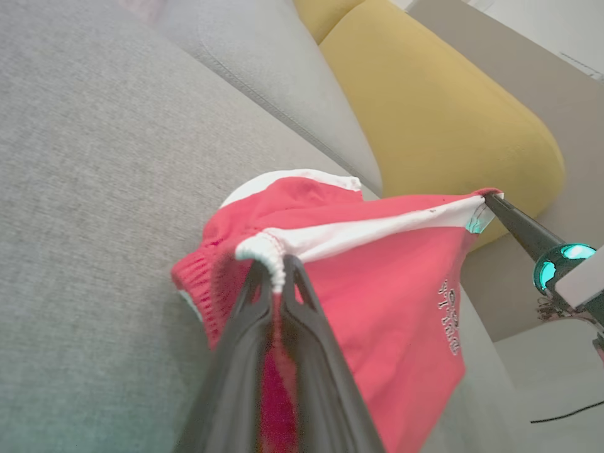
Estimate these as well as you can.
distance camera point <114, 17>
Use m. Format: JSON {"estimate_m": 0.234}
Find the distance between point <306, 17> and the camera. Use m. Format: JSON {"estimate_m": 1.617}
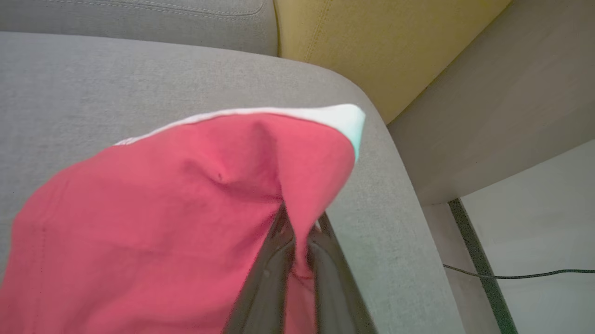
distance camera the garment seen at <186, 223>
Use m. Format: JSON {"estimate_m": 0.144}
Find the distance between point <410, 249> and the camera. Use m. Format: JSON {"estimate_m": 0.213}
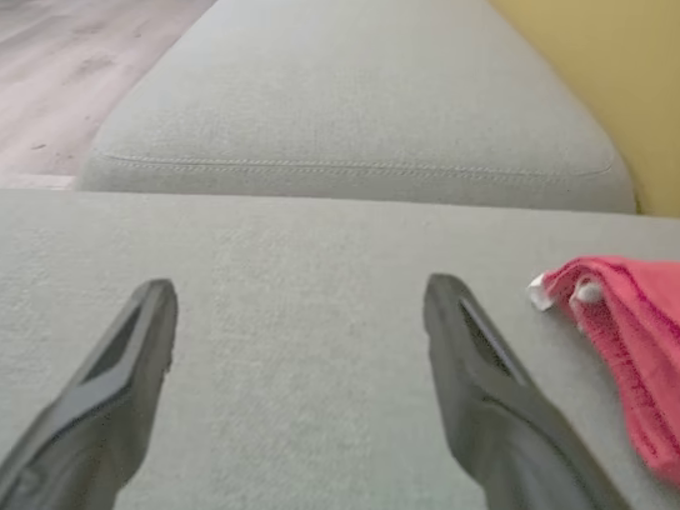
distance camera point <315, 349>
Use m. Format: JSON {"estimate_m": 0.281}
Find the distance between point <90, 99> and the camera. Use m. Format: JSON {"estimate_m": 1.665}
